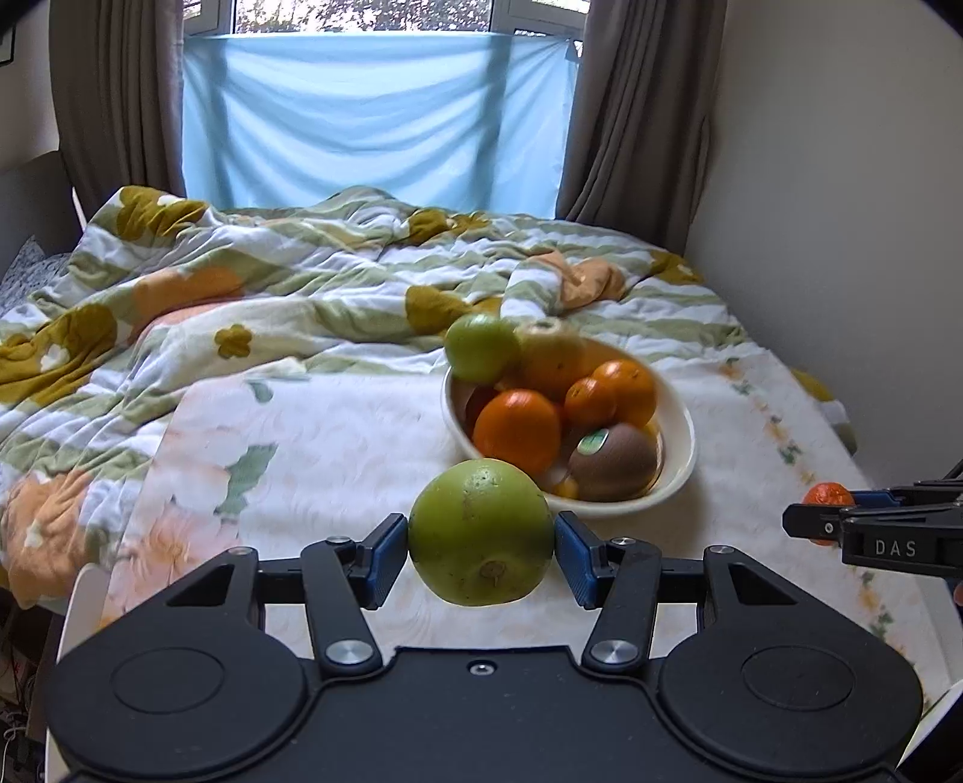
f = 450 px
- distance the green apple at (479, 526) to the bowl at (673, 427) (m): 0.26
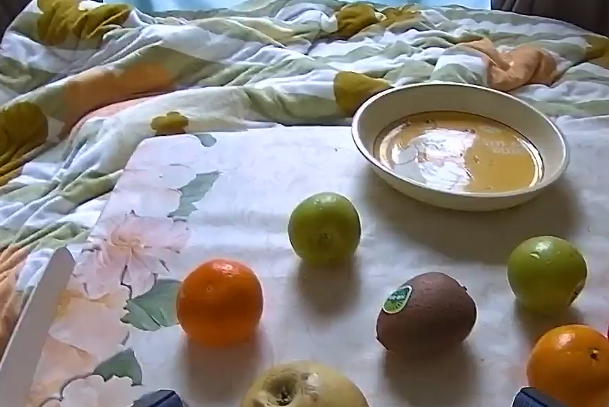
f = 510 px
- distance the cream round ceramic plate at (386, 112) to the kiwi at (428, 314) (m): 0.26
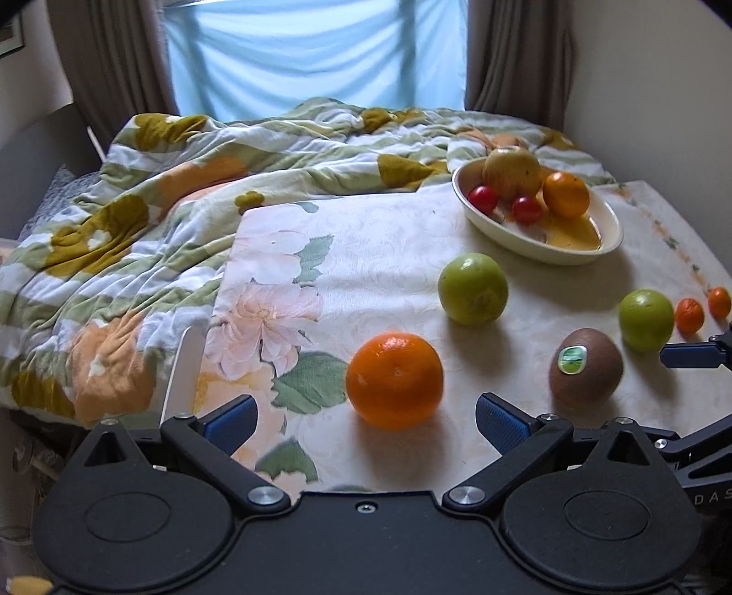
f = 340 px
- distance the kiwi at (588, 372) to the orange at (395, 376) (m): 0.12
